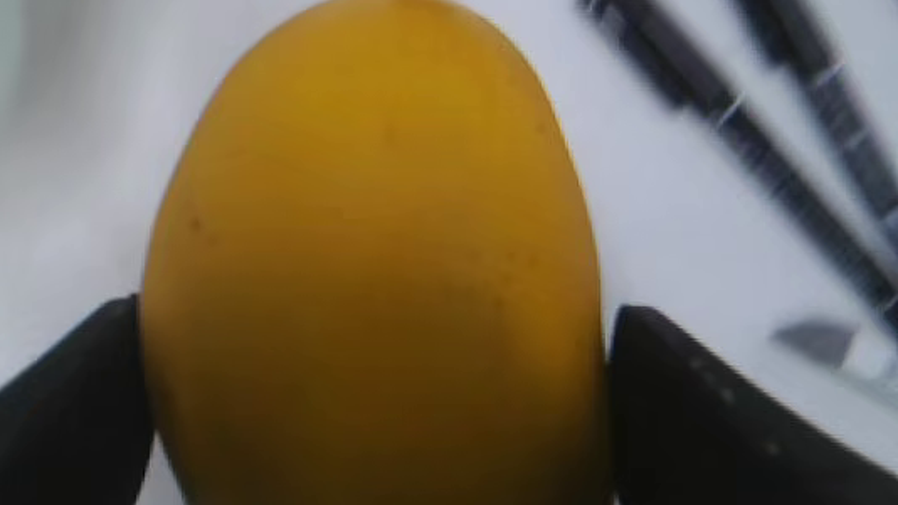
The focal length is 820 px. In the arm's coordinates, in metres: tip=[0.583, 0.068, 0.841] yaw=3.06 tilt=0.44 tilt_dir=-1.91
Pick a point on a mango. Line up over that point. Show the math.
Mango: pixel (377, 275)
Going straight down, the gripper lands at: (378, 386)
Offset right in the picture ≈ -0.005 m
Offset up in the picture ≈ 0.019 m
Picture right, in the arm's axes = (cos(yaw), sin(yaw)) = (cos(3.06), sin(3.06)) = (-0.997, 0.082)
Picture up, in the arm's axes = (-sin(yaw), cos(yaw)) = (-0.082, -0.997)
Move = offset right · picture right + offset up · picture up = -0.005 · (-0.997, 0.082) + 0.019 · (-0.082, -0.997) = (0.003, -0.019) m
Target = tip + move = (0.583, 0.068) + (0.003, -0.019) = (0.586, 0.049) m
Distance to move = √(0.003² + (-0.019)²) = 0.019 m
Lined up to begin with (within 0.02 m)? 0.019 < 0.02, so yes
